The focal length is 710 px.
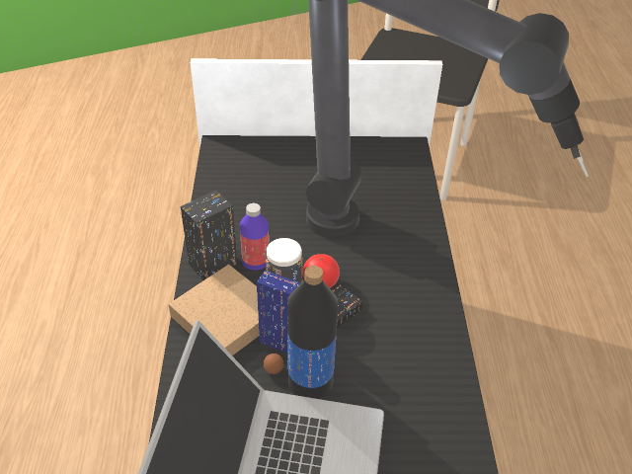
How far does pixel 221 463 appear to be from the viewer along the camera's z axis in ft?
3.92

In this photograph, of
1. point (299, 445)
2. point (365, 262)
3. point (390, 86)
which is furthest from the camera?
point (390, 86)

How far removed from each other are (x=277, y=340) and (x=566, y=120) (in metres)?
0.68

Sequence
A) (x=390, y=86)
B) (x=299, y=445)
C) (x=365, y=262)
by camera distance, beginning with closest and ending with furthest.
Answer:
(x=299, y=445), (x=365, y=262), (x=390, y=86)

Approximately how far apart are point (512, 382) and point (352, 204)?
864 mm

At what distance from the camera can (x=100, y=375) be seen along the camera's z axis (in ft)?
7.07

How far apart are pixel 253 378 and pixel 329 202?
18.49 inches

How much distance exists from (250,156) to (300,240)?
0.35 meters

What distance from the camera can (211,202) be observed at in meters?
1.50

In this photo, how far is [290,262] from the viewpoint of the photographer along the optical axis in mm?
1441

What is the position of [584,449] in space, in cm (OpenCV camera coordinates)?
(75.6, 60.1, 201.9)

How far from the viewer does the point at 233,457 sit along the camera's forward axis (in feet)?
4.02

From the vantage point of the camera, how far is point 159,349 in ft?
7.33

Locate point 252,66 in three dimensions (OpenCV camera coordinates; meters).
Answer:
(-0.164, -0.438, 1.818)

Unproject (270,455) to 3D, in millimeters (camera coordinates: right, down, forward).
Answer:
(-82, 389, 1259)

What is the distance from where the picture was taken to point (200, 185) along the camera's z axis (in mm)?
1810

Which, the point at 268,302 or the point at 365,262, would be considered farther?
the point at 365,262

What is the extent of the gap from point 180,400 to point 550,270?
1.74 meters

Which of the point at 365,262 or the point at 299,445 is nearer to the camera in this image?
the point at 299,445

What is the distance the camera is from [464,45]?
48.91 inches

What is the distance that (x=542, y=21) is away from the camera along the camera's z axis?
120.7 cm

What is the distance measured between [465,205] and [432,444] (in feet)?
5.22
